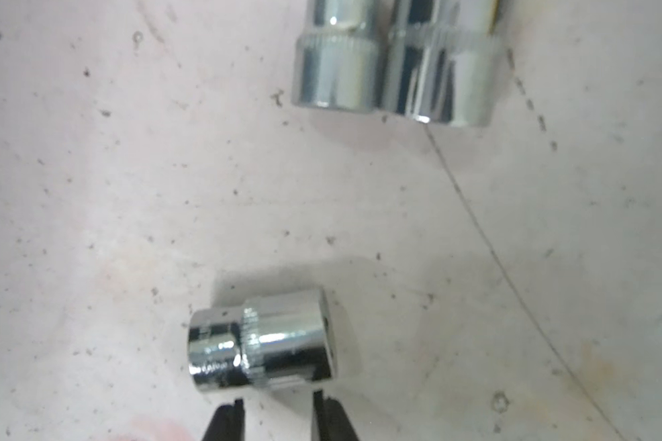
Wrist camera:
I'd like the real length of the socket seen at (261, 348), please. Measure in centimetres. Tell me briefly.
Around 3.2 centimetres, longest side.
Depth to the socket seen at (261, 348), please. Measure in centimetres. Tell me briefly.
Depth: 9.5 centimetres.
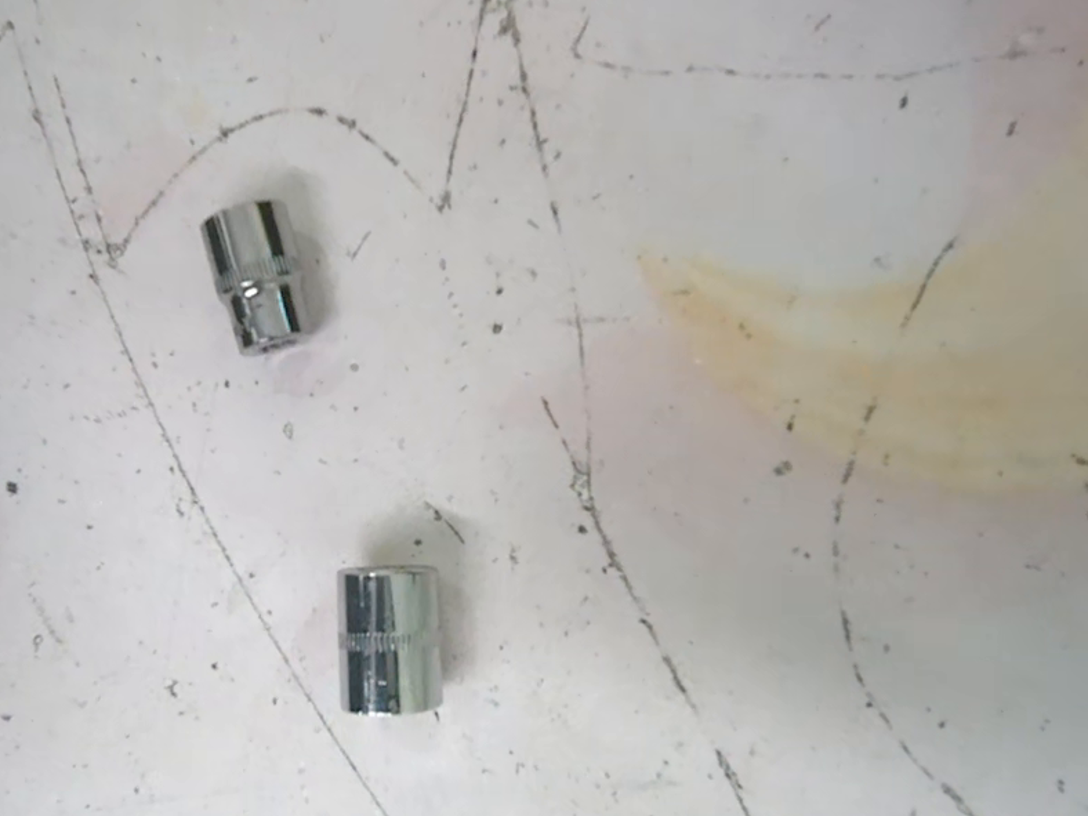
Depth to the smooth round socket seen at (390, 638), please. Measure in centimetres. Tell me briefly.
Depth: 17.5 centimetres.
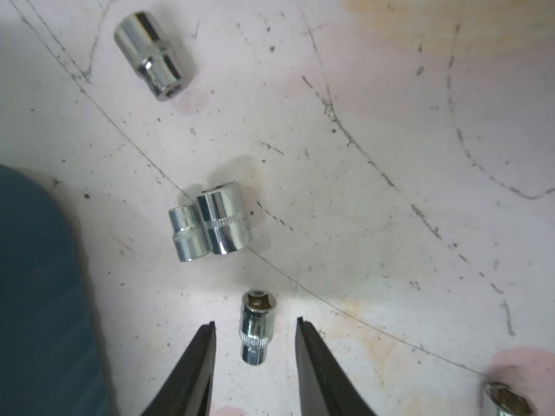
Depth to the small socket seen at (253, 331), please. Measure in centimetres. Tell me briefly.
Depth: 10.7 centimetres.
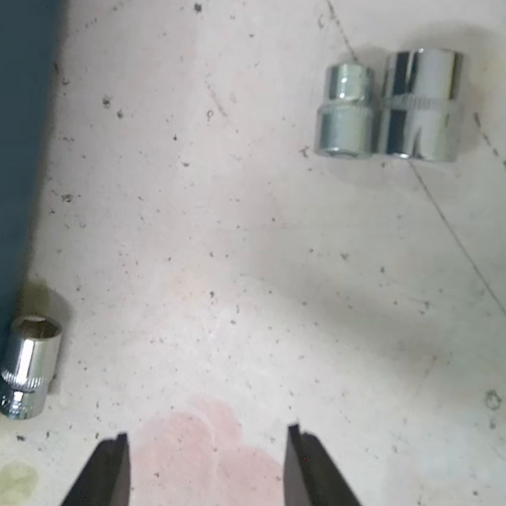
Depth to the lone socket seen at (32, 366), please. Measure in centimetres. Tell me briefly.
Depth: 16.1 centimetres.
